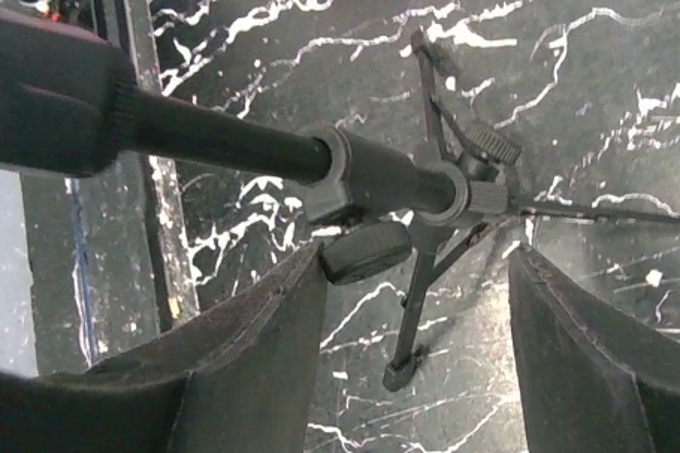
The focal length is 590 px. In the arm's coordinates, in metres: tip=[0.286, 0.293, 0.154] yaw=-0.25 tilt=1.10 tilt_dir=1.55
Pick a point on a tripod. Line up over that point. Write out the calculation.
Tripod: pixel (42, 97)
Where the gripper would land: (417, 257)
Error right in the picture ≈ -0.015 m
Error up in the picture ≈ 0.017 m
Picture right, in the arm's axes = (cos(yaw), sin(yaw)) = (cos(-0.25), sin(-0.25)) = (0.969, -0.247)
Picture up, in the arm's axes = (-sin(yaw), cos(yaw)) = (0.247, 0.969)
Move = error right * picture right + error up * picture up = -0.015 * (0.969, -0.247) + 0.017 * (0.247, 0.969) = (-0.010, 0.020) m
Target = tip + move = (0.286, 0.293) + (-0.010, 0.020) = (0.276, 0.313) m
Distance to move = sqrt((-0.010)^2 + 0.020^2) = 0.022 m
Lined up already (within 0.02 m)? 0.022 >= 0.02, so no
